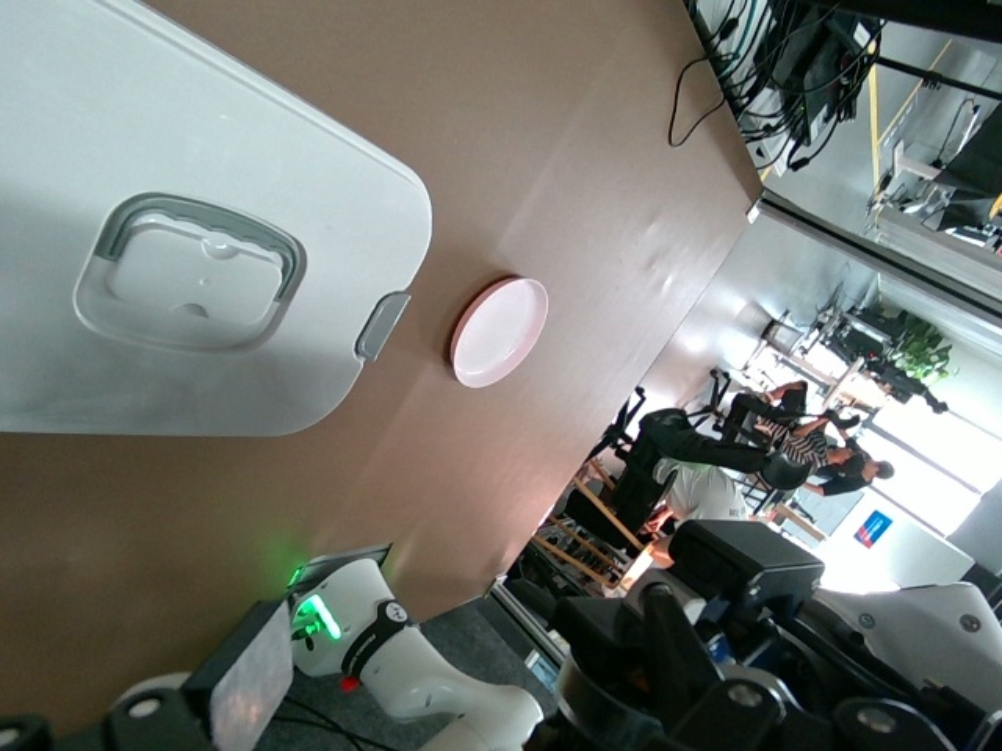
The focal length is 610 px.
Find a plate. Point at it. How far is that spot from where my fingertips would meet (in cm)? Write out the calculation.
Where the fingertips would meet: at (468, 611), depth ≈ 16.4 cm
Plate: at (498, 329), depth ≈ 90.4 cm
Ahead = object depth - fingertip depth = 90.4 - 16.4 = 74.0 cm
Right of the fingertips ≈ -0.1 cm
Down from the fingertips ≈ -14.1 cm
Straight-line distance = sqrt(ahead^2 + right^2 + down^2) = sqrt(74.0^2 + (-0.1)^2 + (-14.1)^2) = 75.3 cm
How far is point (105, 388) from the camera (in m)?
0.363
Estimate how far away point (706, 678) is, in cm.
11.4
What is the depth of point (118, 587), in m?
0.674
